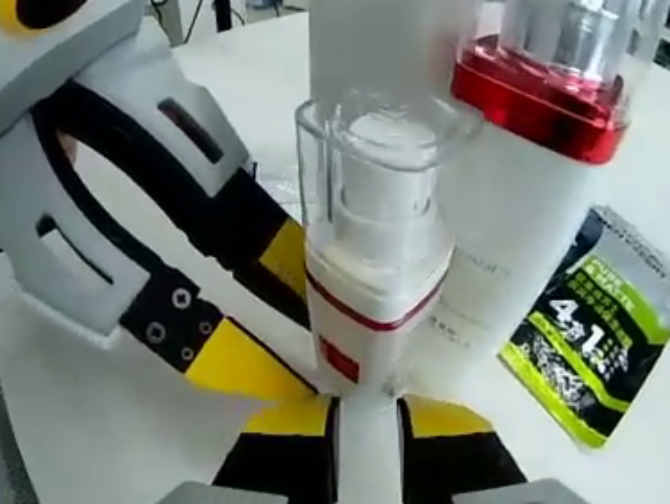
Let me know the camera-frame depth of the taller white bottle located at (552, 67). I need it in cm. 5.4
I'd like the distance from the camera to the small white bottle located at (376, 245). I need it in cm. 6.9
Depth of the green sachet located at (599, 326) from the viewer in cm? 15.7
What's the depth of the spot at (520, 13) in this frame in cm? 5.4
